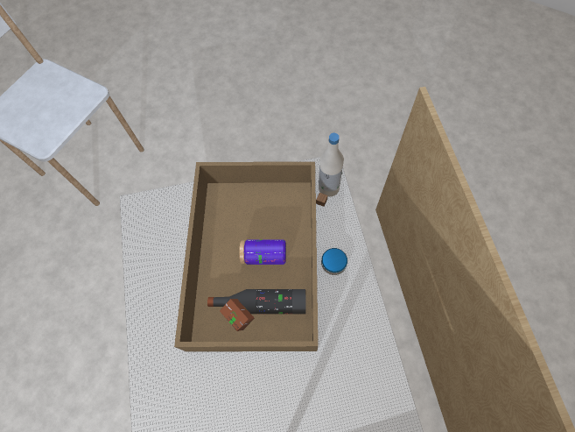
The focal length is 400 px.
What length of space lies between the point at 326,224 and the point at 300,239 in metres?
0.104

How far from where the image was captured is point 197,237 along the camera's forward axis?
132.6 centimetres

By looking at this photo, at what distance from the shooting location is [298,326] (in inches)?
49.01

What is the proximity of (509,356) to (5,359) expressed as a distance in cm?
205.1

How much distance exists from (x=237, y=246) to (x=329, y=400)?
565 millimetres

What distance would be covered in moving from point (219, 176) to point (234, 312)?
502 mm

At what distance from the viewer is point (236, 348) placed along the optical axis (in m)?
1.149

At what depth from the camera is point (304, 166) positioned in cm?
136.0

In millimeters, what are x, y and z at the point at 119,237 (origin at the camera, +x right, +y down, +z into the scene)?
(-853, 107, 2085)

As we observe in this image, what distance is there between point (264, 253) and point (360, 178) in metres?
1.062

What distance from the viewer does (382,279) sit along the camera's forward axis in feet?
6.323

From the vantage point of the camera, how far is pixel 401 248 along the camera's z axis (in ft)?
5.853

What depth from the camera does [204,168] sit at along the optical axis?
138.7cm

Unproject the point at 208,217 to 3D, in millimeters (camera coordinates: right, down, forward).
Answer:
(-274, 6, 1417)

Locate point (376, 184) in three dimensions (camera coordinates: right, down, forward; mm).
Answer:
(478, -169, 2150)

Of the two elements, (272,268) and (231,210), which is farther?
(231,210)

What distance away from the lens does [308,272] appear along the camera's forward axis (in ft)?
4.319

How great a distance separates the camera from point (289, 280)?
1308 mm

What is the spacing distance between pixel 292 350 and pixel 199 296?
349 millimetres
